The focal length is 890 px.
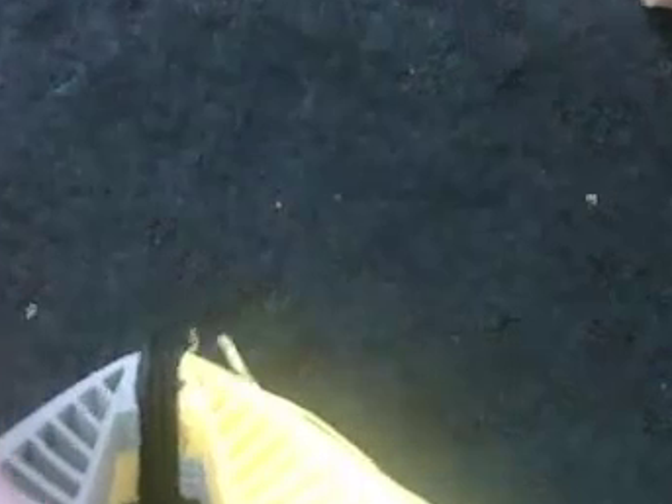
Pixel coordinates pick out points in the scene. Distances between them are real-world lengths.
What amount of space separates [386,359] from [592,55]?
0.195 ft

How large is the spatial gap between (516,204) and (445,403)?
0.110ft

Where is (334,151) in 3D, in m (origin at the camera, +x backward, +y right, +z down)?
(-0.145, 0.000, -0.016)

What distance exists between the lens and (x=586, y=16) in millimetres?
150

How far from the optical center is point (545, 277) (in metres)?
0.146

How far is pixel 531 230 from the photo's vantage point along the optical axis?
0.147m

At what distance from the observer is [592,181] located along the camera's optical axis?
14.8 centimetres

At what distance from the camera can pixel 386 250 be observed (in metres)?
0.144

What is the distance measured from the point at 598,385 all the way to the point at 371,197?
0.046 metres

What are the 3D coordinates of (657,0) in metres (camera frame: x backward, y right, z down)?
(-0.148, 0.051, -0.040)

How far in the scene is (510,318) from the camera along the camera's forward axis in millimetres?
145

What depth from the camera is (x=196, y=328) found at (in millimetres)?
141

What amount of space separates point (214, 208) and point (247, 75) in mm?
23

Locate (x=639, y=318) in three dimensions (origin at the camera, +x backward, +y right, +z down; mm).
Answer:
(-147, 48, 11)

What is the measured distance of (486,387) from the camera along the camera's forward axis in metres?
0.144

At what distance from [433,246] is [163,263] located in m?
0.044

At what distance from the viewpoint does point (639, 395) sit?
0.146m
